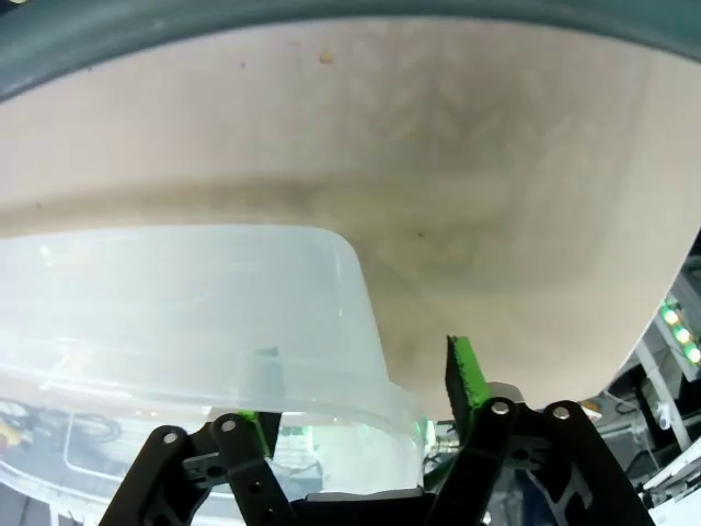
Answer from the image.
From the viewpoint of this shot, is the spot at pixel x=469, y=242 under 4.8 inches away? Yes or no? no
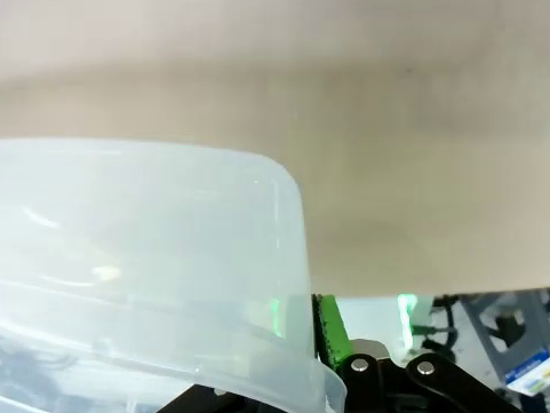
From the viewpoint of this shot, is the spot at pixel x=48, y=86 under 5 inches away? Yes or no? no
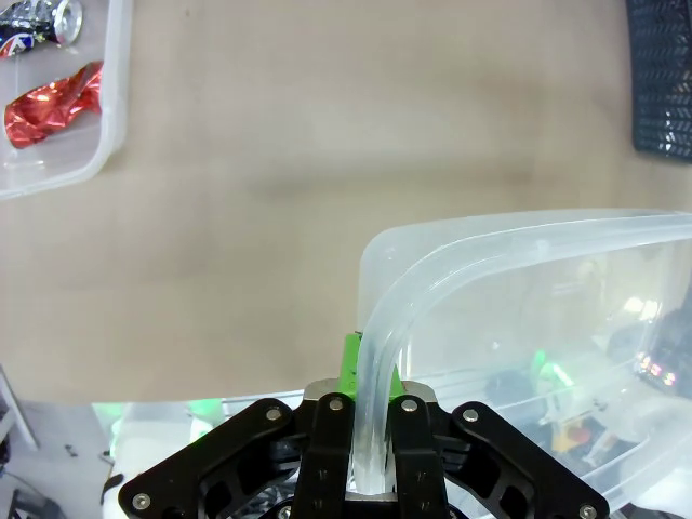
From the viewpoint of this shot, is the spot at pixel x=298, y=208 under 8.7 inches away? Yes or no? no
